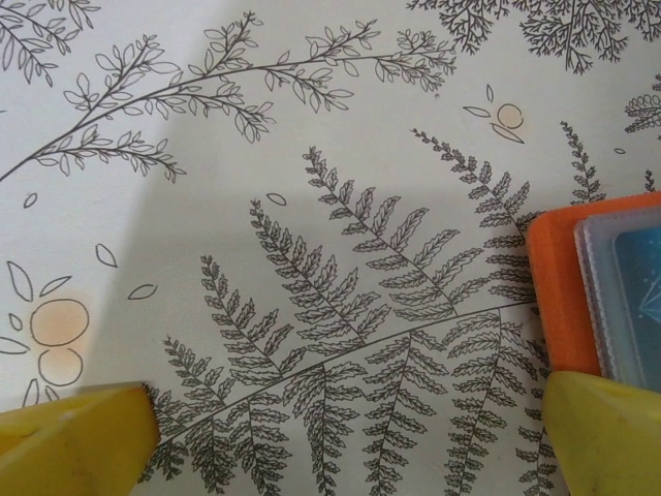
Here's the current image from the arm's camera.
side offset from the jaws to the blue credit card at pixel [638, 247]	right 6.9 centimetres
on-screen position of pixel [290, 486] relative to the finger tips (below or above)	below
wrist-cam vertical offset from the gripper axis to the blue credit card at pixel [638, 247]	up 3.2 centimetres
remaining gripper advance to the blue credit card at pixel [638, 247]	1.4 centimetres
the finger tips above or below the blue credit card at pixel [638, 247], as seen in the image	below
